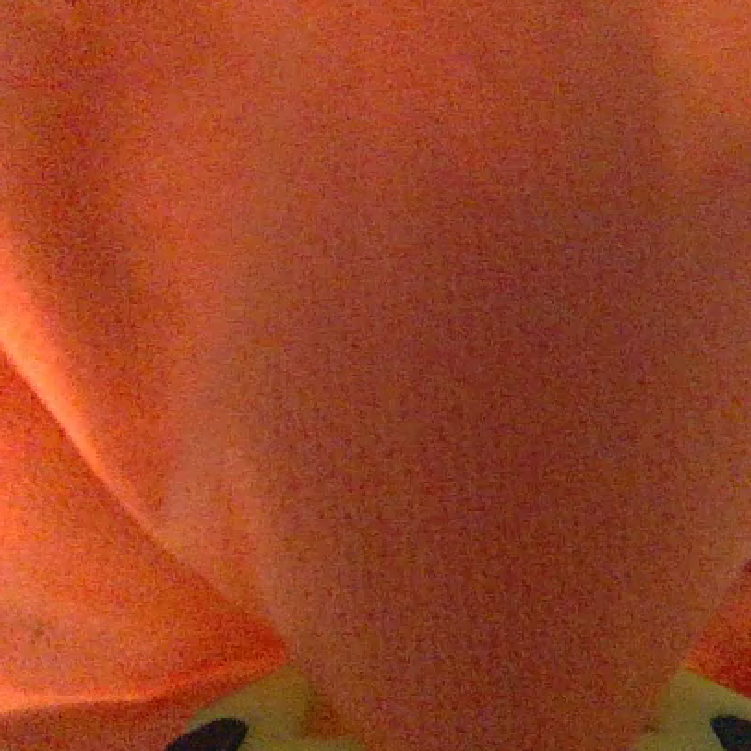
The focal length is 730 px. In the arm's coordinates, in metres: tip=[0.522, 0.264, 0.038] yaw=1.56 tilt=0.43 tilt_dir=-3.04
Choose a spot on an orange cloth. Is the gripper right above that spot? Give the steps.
Orange cloth: at (392, 299)
Spot straight below the gripper: (479, 613)
Gap right in the picture ≈ -0.010 m
Gap up in the picture ≈ 0.044 m
Picture right, in the arm's axes = (cos(yaw), sin(yaw)) = (cos(1.56), sin(1.56)) = (0.011, 1.000)
Picture up, in the arm's axes = (-sin(yaw), cos(yaw)) = (-1.000, 0.011)
Move = gap right × picture right + gap up × picture up = -0.010 × (0.011, 1.000) + 0.044 × (-1.000, 0.011) = (-0.044, -0.010) m
Target = tip + move = (0.522, 0.264) + (-0.044, -0.010) = (0.478, 0.254) m
Length of the move = √((-0.044)² + (-0.010)²) = 0.045 m
Lined up (within 0.02 m)? 0.045 ≥ 0.02, so no
